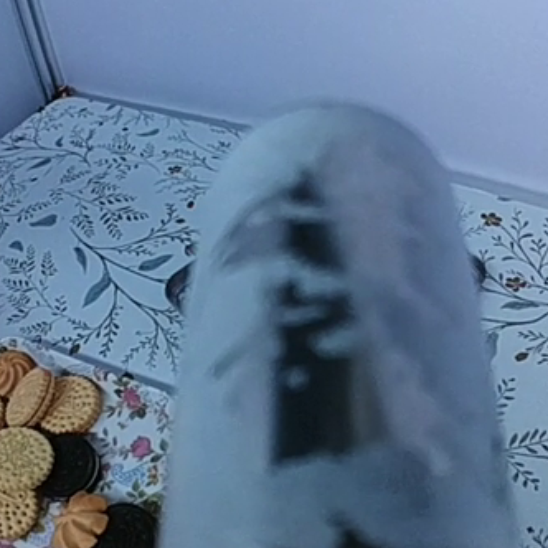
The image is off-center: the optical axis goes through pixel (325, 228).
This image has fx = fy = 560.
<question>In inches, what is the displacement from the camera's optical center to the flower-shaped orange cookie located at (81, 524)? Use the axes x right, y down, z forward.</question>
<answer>(-5.3, 6.5, 10.4)</answer>
